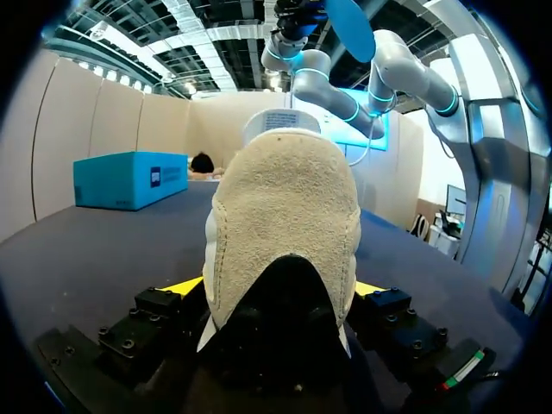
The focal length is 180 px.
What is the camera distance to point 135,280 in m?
0.133

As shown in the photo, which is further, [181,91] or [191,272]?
[181,91]

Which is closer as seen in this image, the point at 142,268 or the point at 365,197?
the point at 142,268

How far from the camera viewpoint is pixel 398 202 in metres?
2.242

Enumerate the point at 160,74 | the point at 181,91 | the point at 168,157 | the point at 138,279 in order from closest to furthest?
the point at 138,279 < the point at 168,157 < the point at 160,74 < the point at 181,91

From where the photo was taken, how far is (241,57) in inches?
162.63

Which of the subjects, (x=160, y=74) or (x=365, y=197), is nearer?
(x=365, y=197)

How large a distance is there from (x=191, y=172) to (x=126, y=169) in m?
1.391

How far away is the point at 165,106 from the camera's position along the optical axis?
6.366 ft

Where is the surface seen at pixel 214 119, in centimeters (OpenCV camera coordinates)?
(-85.4, -131.1, 226.8)

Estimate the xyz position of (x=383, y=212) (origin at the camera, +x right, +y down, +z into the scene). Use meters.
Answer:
(1.540, 0.017, 2.250)

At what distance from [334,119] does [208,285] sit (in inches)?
78.16

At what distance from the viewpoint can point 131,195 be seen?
33.0 centimetres

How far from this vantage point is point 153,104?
1.758m

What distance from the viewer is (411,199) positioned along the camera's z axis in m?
2.278

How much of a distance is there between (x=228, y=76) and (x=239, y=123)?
415.3 centimetres

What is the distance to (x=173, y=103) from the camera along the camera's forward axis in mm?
2043

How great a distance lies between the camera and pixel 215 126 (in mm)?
2287

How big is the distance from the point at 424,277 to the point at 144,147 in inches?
108.31

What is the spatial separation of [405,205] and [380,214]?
0.552 m

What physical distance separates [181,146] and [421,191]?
12.836 feet

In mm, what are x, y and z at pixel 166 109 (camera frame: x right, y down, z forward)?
(-1548, -1451, 1975)

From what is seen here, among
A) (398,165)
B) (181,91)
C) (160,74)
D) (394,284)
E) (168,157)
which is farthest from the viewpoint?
(181,91)
